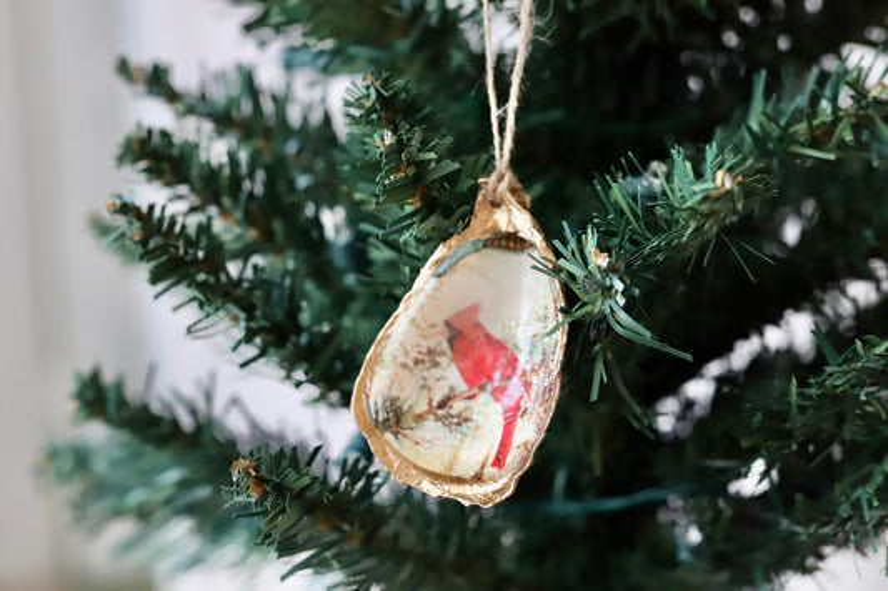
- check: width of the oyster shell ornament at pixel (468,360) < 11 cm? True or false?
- True.
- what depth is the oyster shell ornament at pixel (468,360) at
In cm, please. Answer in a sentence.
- In this image, the depth of the oyster shell ornament at pixel (468,360) is roughly 34.2 cm.
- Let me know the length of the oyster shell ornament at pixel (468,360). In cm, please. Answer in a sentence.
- The real-world length of the oyster shell ornament at pixel (468,360) comes to approximately 8.2 cm.
